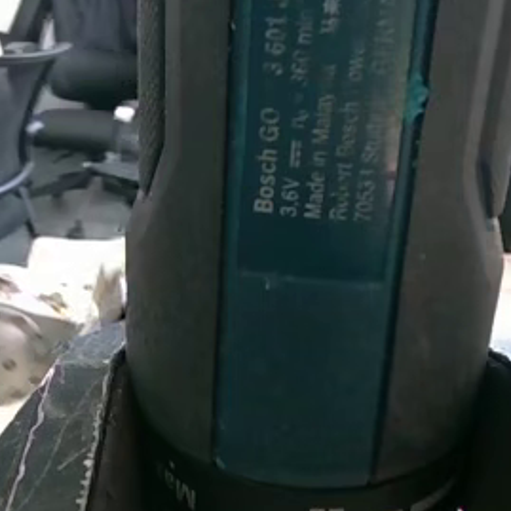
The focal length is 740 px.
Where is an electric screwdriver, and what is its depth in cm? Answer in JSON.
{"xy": [333, 90], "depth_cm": 5.9}
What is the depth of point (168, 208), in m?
0.066
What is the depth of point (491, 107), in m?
0.062
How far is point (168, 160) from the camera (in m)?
0.065
